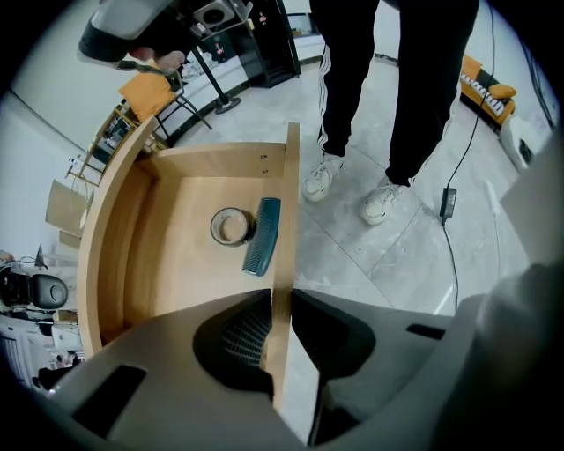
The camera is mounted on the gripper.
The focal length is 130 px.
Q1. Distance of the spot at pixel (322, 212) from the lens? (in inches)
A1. 19.6

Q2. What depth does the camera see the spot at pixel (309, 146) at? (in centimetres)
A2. 62.3

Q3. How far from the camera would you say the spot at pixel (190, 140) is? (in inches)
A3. 40.7

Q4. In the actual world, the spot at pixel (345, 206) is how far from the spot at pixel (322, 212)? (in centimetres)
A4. 9.1

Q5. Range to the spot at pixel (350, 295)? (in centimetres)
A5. 38.6

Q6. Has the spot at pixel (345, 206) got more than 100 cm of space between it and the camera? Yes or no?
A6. no

